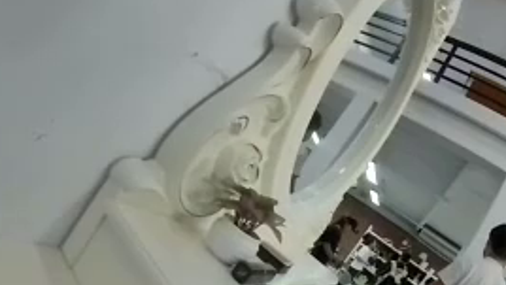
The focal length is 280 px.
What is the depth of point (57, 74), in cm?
18.2
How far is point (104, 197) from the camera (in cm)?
25.2
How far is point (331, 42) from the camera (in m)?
0.345
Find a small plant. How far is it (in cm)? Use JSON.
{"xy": [250, 208], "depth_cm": 31.3}
